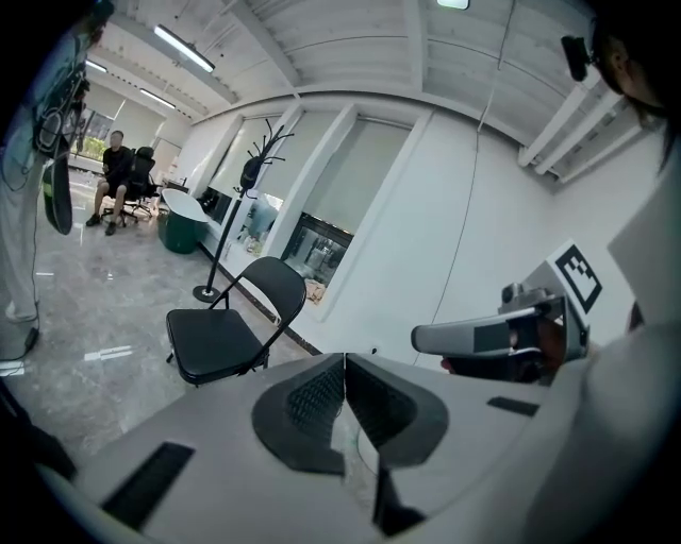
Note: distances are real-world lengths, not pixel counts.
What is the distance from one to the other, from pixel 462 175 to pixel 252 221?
2.54m

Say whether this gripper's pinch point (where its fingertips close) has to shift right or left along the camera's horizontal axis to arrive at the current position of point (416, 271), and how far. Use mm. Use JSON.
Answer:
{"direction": "right", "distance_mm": 545}

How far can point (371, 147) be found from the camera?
4.725 ft

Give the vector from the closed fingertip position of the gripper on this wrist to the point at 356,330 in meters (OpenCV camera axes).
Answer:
(0.106, 0.432, 1.179)

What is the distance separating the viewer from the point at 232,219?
1217mm

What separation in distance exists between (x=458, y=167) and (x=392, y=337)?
1526 millimetres

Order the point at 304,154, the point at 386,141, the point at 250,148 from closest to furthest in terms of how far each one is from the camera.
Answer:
the point at 386,141
the point at 304,154
the point at 250,148

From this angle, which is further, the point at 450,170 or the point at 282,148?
the point at 282,148

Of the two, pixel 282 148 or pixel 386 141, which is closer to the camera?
pixel 386 141

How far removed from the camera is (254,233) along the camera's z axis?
2.08 metres

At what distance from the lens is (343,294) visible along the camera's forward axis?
1334 millimetres

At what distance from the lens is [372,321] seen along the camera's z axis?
1.25 m

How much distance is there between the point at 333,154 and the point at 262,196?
1.15 m

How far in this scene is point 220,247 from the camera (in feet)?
4.06

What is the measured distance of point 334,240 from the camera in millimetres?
1677

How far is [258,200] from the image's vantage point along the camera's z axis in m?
2.05

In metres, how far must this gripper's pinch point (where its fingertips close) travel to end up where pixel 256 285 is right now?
0.78

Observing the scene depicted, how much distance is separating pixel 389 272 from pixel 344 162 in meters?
1.31

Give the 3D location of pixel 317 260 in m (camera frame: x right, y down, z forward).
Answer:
(-0.287, -0.137, 1.764)

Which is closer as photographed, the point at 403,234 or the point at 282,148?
the point at 403,234

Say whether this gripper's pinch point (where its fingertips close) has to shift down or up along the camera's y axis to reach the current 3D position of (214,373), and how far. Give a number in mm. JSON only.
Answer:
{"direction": "down", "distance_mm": 316}

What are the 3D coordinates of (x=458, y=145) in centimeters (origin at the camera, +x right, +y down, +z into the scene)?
(102.2, -114.6, 101.2)

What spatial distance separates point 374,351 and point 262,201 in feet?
7.67

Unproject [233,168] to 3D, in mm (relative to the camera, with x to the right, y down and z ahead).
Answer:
(-1898, -1818, 2155)

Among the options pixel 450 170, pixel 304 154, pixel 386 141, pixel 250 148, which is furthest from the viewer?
pixel 250 148

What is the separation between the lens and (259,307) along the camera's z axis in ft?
5.25

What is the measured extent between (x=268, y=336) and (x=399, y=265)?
1.29 metres
